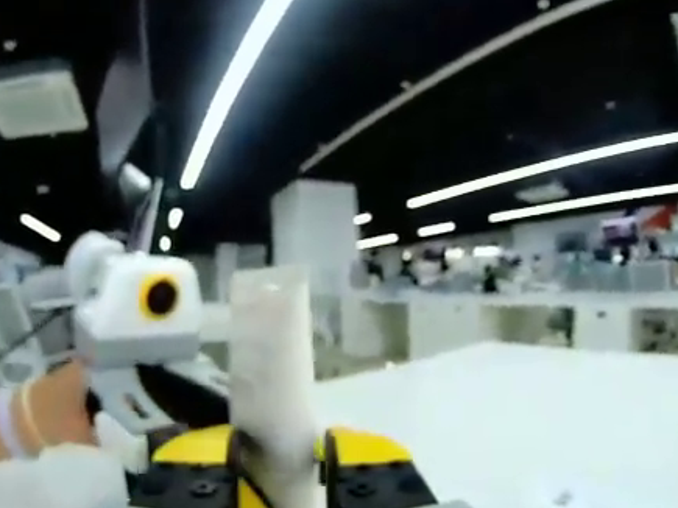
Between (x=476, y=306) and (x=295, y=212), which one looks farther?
(x=295, y=212)

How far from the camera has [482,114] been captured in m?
3.30

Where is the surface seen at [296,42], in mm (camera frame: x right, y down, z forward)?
(-277, -1824, 2414)

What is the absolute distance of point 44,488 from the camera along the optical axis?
0.15m

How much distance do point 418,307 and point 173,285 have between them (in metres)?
2.91

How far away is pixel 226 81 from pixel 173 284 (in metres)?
2.67

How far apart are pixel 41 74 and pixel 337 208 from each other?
160.62 inches

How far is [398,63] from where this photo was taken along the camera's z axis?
268.8 centimetres

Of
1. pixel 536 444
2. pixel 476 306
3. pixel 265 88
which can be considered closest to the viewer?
pixel 536 444

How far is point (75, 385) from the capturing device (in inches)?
5.94

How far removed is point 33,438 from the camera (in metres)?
0.13

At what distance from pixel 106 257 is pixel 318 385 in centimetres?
47.6

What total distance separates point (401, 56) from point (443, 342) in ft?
8.30

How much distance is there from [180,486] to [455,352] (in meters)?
0.80

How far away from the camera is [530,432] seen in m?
0.30

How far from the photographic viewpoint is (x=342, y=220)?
4.83 m

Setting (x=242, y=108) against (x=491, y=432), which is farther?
(x=242, y=108)

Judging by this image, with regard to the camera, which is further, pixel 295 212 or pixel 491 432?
pixel 295 212

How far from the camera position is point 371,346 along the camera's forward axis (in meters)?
3.55

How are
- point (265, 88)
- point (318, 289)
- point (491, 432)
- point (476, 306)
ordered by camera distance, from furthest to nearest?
point (318, 289) > point (265, 88) > point (476, 306) > point (491, 432)

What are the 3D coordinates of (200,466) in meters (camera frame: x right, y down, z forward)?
(-0.036, 0.058, 0.071)

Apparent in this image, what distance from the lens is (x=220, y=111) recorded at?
2.76 m

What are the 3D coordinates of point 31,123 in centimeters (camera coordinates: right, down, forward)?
(-258.6, -128.0, 179.4)
